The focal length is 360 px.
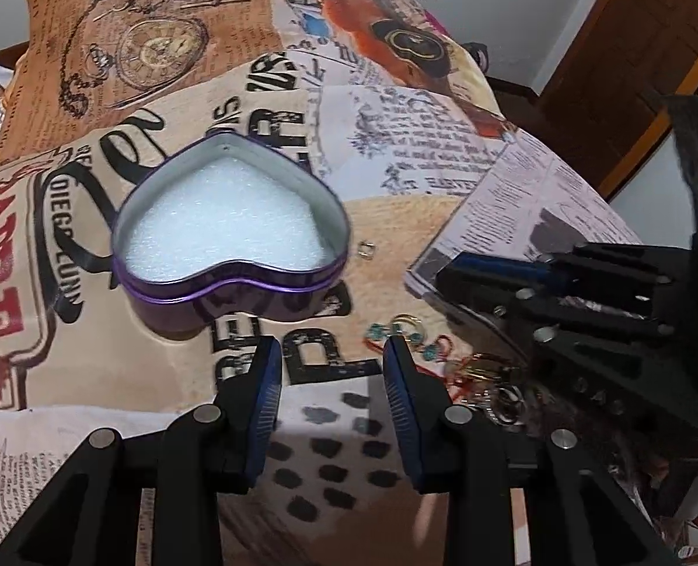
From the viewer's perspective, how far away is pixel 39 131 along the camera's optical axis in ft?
0.93

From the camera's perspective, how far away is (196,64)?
34.3cm

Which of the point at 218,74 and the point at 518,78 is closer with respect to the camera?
the point at 218,74

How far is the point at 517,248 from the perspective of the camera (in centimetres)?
21.9

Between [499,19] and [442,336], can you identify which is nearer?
[442,336]

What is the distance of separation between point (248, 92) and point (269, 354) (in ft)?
0.66

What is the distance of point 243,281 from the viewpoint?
0.434ft

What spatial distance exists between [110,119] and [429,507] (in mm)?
442

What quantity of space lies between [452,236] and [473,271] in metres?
0.06

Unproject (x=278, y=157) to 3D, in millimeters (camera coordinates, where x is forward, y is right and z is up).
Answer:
(169, -35, 62)

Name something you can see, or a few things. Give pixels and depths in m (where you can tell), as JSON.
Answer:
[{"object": "plain small ring", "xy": [367, 249]}, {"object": "bedspread", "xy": [449, 161], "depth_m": 0.259}, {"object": "purple heart-shaped tin", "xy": [233, 284], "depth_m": 0.132}]

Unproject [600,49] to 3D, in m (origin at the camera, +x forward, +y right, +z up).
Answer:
(1.241, 1.370, 1.193)

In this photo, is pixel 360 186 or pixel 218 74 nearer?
pixel 360 186

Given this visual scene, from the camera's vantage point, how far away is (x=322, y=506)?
4.27 inches

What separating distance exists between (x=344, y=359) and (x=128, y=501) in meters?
0.11

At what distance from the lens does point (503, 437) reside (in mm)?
71

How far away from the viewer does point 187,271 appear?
5.08 inches

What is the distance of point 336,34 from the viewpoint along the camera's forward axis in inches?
18.03
